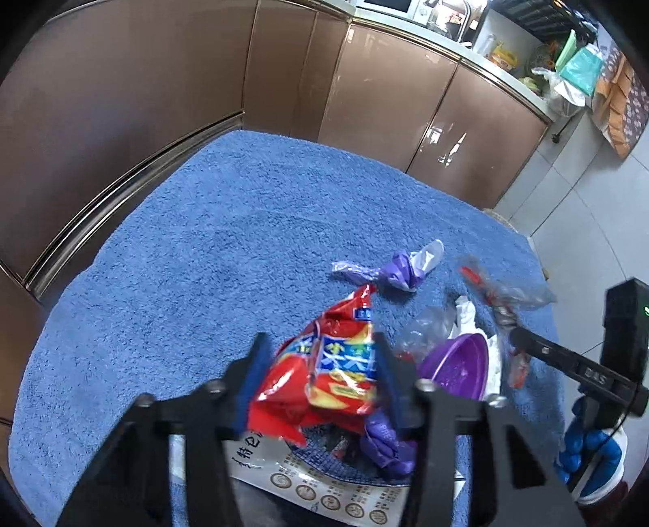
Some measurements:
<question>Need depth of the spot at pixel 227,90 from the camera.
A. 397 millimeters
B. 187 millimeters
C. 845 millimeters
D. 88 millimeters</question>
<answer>A</answer>
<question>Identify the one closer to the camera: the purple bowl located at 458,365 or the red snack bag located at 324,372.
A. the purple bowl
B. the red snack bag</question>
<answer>B</answer>
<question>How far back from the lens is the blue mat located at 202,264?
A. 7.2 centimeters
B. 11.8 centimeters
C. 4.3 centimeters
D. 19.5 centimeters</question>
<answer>D</answer>
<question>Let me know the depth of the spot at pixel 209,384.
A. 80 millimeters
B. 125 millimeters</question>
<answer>A</answer>
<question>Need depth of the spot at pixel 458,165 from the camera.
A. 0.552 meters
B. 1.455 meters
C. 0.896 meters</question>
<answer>C</answer>
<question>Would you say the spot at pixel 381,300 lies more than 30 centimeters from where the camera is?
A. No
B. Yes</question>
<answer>A</answer>
